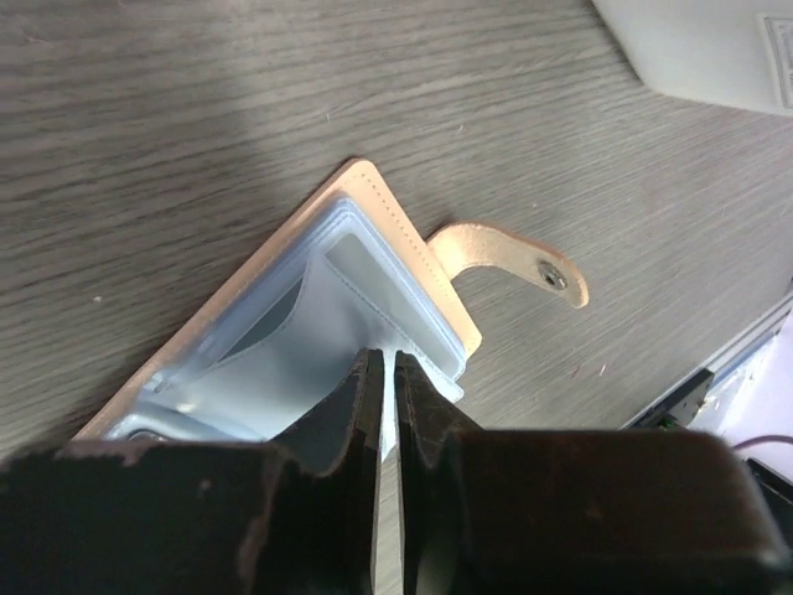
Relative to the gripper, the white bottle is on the right.
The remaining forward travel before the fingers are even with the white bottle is 60 mm.
